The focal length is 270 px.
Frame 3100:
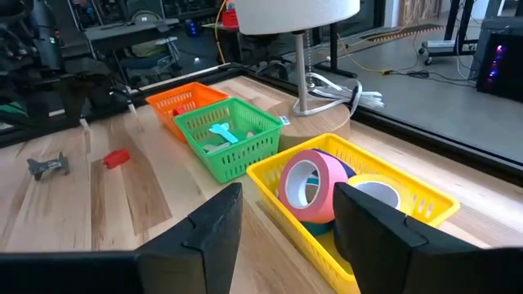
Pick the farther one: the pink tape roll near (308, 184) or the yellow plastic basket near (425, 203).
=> The pink tape roll.
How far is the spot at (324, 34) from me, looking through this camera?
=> Roughly 4485 mm.
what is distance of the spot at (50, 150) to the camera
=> Roughly 510 mm.
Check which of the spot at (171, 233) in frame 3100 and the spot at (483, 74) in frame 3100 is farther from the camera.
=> The spot at (483, 74) in frame 3100.
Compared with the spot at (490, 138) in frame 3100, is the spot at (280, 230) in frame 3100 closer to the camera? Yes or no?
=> Yes.
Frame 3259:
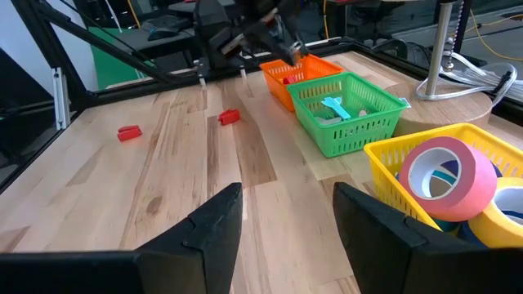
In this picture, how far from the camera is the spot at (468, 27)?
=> Roughly 3371 mm.
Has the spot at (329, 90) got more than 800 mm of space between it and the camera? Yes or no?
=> No.
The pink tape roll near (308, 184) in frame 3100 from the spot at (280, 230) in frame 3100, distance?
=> Roughly 58 mm.
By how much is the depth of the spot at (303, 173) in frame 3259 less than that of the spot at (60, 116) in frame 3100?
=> 286 mm.
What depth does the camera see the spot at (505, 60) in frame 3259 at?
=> Roughly 2576 mm.
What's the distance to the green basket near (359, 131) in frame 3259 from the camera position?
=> Roughly 322 mm.
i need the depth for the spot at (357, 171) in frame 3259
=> Roughly 315 mm.
